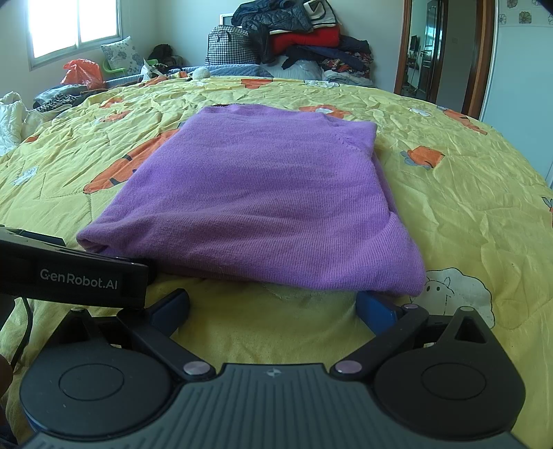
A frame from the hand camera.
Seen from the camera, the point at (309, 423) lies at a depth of 1.6 in.
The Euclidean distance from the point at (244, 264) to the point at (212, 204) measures 2.5 in.
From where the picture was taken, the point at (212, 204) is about 7.3 in away.
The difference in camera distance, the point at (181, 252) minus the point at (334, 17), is -51.4 in.
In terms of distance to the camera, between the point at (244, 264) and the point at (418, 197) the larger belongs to the point at (418, 197).
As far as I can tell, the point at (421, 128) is 15.6 in from the camera.
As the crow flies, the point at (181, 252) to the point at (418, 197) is 8.4 in.
